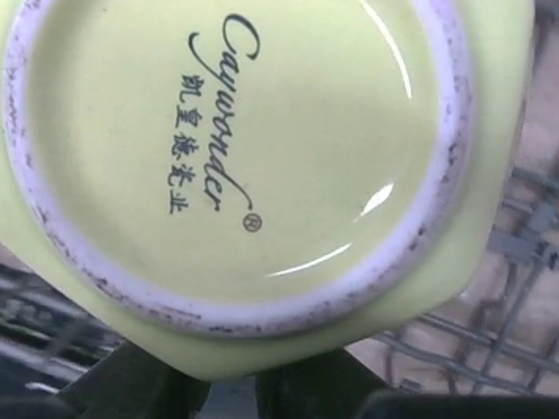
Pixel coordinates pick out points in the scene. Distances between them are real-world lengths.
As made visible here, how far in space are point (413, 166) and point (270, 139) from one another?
0.059 feet

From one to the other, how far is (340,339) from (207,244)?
23 mm

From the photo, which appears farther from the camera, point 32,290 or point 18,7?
point 32,290

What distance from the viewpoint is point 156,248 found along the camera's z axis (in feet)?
0.260

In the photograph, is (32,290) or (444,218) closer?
(444,218)

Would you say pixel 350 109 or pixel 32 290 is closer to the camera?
pixel 350 109

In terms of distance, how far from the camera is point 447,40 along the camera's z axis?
75mm

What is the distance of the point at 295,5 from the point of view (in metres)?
0.075

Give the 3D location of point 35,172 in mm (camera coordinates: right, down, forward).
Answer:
(-31, -5, 76)

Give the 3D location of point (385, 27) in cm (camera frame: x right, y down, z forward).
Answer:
(1.2, -2.2, 7.5)

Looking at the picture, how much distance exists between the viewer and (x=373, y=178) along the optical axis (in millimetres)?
78

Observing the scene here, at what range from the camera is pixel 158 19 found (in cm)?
7.5

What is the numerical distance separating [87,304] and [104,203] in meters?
0.015

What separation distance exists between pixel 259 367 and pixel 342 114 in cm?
3.7

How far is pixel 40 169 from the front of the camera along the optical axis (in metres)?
0.076

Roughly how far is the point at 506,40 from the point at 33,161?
61 millimetres

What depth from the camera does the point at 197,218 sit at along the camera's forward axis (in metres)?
0.079

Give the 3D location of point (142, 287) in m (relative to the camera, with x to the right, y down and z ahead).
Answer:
(-0.018, 0.010, 0.079)

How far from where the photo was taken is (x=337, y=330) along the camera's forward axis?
8.5 cm

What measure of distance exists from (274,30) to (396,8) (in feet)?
0.048

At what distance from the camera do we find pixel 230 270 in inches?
3.13
